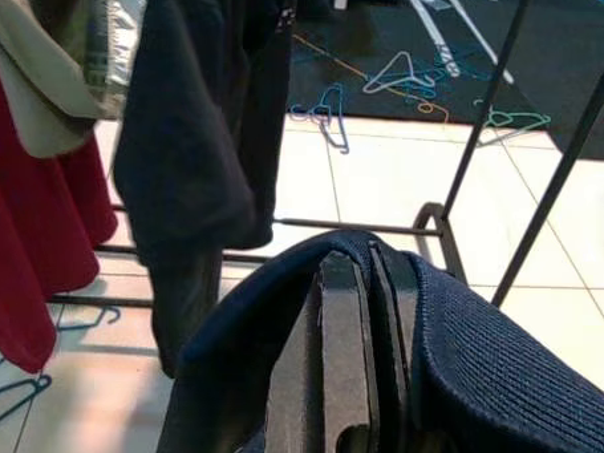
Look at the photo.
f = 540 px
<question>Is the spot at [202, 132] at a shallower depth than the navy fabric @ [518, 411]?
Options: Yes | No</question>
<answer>No</answer>
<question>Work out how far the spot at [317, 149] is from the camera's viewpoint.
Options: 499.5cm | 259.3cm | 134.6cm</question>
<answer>134.6cm</answer>
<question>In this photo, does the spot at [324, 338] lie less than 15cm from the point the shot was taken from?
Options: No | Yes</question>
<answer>Yes</answer>
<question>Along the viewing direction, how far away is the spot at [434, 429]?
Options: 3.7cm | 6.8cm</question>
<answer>6.8cm</answer>
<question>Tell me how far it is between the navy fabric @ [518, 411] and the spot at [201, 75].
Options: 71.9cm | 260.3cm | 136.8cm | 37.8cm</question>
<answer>37.8cm</answer>
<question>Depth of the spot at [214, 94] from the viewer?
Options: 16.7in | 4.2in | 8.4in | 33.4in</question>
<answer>16.7in</answer>
